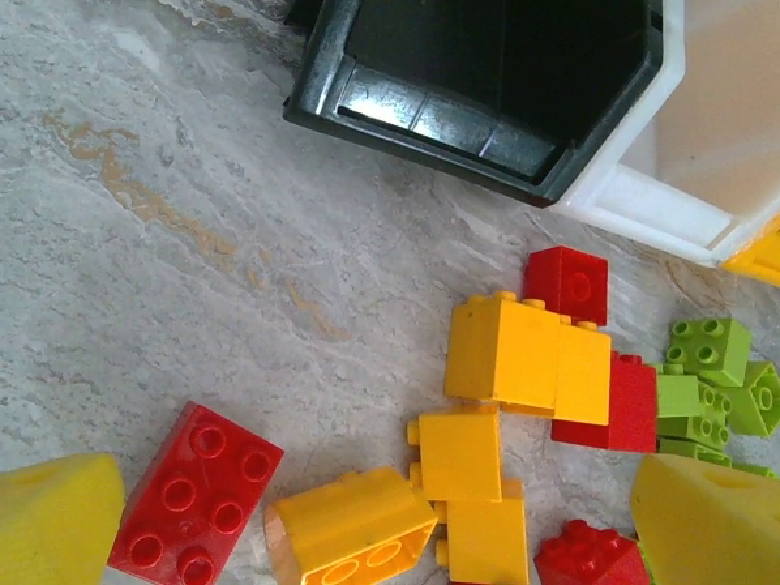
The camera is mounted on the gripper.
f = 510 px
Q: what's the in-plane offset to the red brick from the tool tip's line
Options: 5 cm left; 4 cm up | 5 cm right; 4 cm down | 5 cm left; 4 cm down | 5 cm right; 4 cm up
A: 5 cm left; 4 cm down
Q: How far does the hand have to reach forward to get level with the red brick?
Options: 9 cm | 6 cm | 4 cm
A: 4 cm
